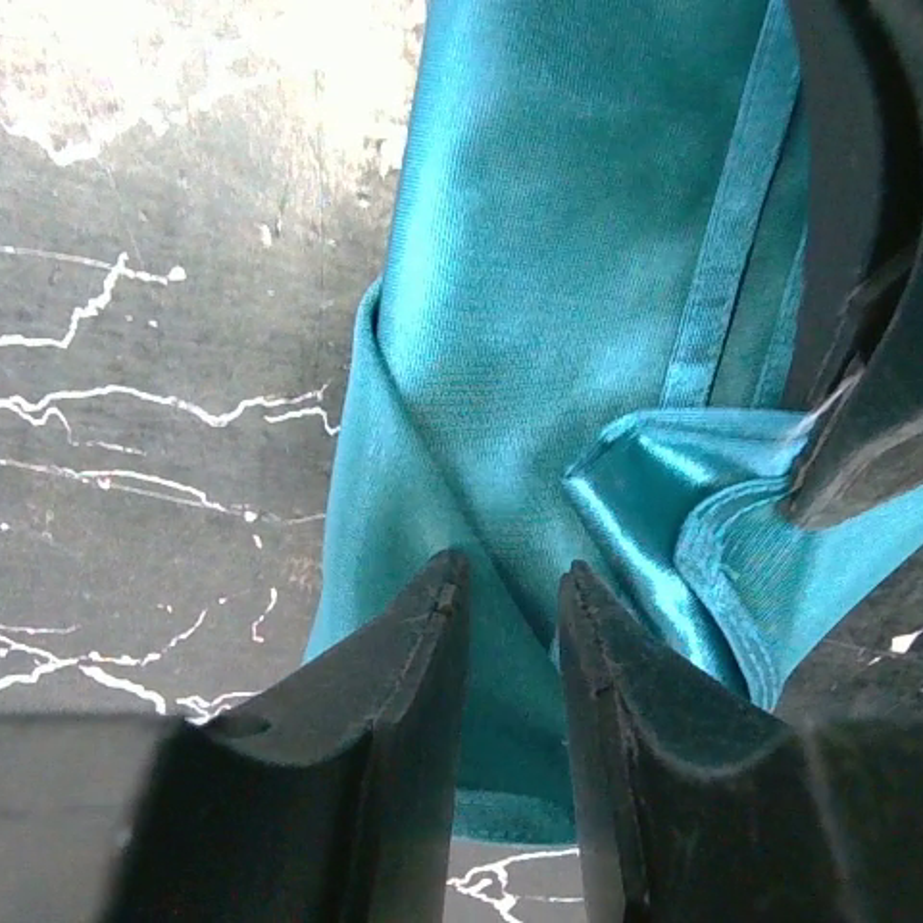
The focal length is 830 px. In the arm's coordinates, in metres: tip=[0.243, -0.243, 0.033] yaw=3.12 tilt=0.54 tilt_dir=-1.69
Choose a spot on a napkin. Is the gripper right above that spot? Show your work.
Napkin: pixel (572, 252)
Going straight down, the gripper lands at: (508, 553)
Error right in the image ≈ 0.011 m
Error up in the image ≈ 0.054 m
Image right, in the arm's axes = (cos(yaw), sin(yaw)) = (cos(3.12), sin(3.12)) = (-1.000, 0.022)
Image up, in the arm's axes = (-sin(yaw), cos(yaw)) = (-0.022, -1.000)
Move = error right · image right + error up · image up = 0.011 · (-1.000, 0.022) + 0.054 · (-0.022, -1.000) = (-0.012, -0.054) m
Target = tip + move = (0.243, -0.243) + (-0.012, -0.054) = (0.231, -0.297) m
Length of the move = √((-0.012)² + (-0.054)²) = 0.055 m
Lined up (within 0.02 m)? 0.055 ≥ 0.02, so no
